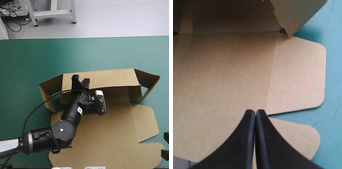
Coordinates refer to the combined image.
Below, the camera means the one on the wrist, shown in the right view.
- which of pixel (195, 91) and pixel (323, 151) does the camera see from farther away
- pixel (195, 91)
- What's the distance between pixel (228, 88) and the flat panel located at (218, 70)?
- approximately 50 millimetres
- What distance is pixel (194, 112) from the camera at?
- approximately 351 millimetres
